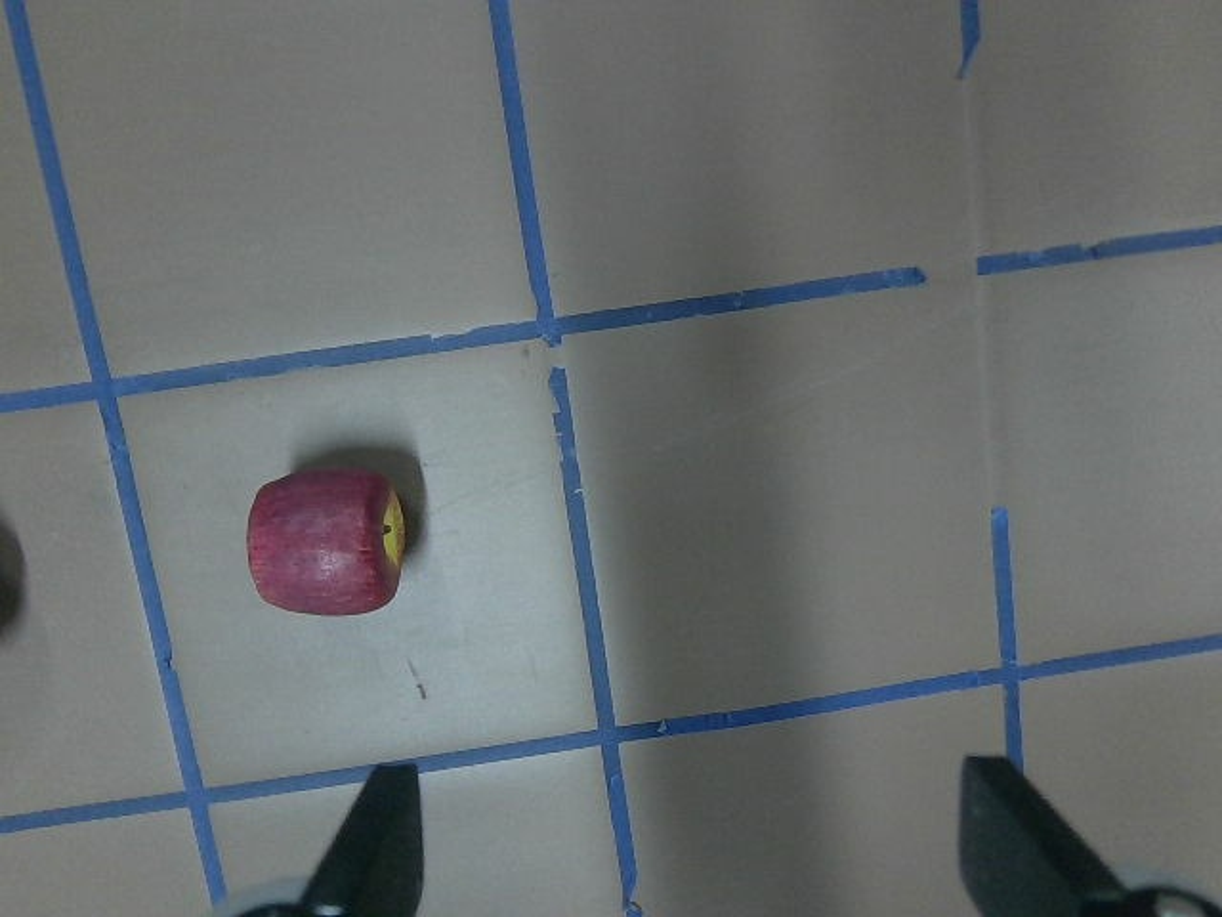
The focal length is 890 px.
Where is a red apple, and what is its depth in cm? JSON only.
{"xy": [325, 543], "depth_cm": 42.3}
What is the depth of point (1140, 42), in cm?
46.8
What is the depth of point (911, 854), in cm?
54.2
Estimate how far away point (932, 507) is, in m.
0.505
